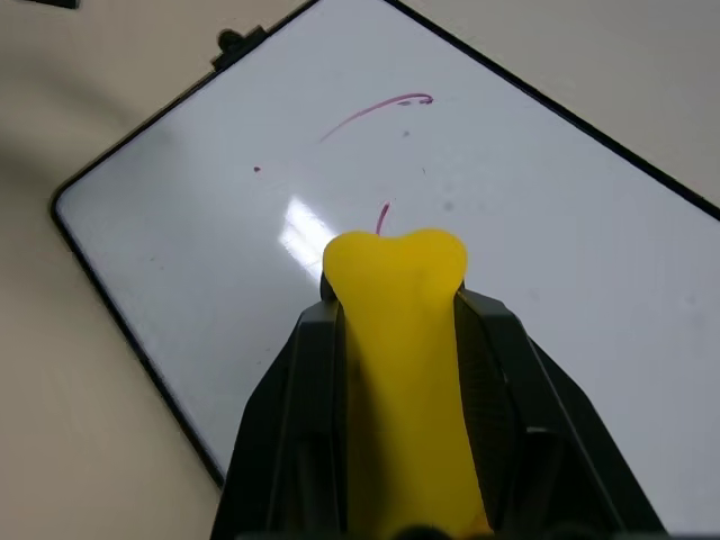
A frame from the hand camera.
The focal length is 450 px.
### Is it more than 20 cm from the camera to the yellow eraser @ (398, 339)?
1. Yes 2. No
2

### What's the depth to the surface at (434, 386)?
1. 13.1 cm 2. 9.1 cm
2

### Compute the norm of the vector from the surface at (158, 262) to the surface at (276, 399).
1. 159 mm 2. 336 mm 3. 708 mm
1

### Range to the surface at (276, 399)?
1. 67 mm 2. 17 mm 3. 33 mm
1

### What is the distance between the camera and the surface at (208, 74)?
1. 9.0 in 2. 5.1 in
1

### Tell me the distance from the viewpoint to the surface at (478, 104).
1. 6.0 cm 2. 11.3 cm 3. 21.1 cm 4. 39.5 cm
3

